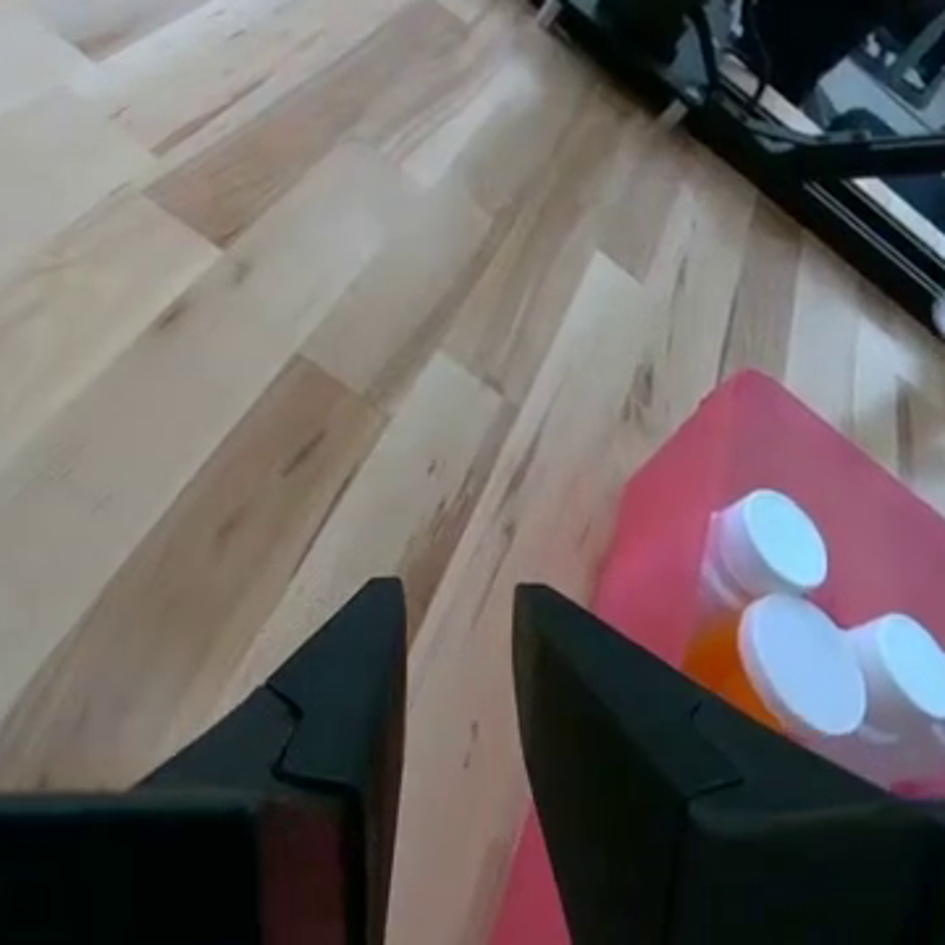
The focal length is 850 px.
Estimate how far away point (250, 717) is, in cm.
7.1
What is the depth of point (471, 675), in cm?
28.1
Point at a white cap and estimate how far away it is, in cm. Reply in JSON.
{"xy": [796, 654], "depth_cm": 25.5}
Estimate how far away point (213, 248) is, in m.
0.321
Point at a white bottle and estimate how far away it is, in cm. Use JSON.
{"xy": [767, 555], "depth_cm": 26.8}
